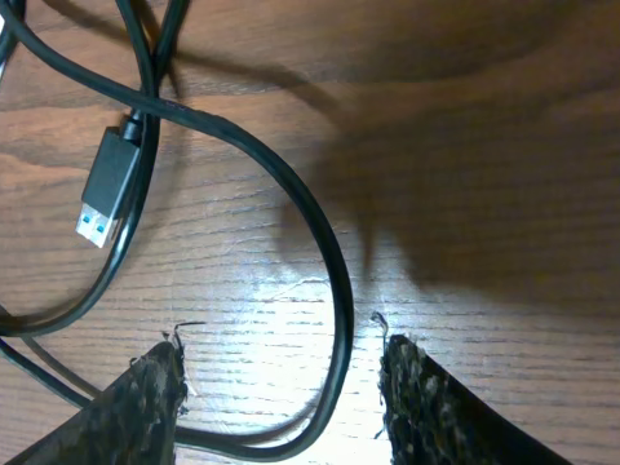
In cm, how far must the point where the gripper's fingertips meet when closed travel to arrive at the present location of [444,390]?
3.9

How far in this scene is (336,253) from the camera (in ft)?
0.403

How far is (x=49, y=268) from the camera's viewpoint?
0.499 ft

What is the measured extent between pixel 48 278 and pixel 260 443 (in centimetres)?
10.1

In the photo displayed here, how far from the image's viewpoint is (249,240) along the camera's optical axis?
130 millimetres

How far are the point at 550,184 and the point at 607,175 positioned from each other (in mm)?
12

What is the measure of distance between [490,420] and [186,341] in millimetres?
107

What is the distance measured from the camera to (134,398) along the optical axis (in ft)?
0.232

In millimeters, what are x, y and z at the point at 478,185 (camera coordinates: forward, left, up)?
(112, -43, 12)

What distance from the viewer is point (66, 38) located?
12.9 cm

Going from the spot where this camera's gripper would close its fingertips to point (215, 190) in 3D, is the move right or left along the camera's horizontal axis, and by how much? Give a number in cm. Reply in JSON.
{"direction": "left", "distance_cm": 2.1}

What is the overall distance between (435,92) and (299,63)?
0.121ft

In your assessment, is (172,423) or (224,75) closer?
(172,423)

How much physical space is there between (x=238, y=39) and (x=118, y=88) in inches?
1.58

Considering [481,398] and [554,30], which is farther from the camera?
[481,398]

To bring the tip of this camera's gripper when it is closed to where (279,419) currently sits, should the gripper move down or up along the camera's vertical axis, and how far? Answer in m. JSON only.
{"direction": "down", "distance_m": 0.029}

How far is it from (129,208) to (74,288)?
0.046m

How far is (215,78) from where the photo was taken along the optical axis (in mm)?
121

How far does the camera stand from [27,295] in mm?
158

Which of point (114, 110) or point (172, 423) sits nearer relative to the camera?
point (172, 423)

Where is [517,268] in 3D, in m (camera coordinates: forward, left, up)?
(0.114, -0.053, -0.009)

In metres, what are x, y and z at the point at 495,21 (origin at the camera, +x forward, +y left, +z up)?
(0.103, -0.044, 0.050)

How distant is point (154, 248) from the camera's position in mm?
139

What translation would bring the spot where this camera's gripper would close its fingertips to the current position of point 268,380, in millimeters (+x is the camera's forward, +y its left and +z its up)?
(45, 5, -15)

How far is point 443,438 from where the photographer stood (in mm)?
65
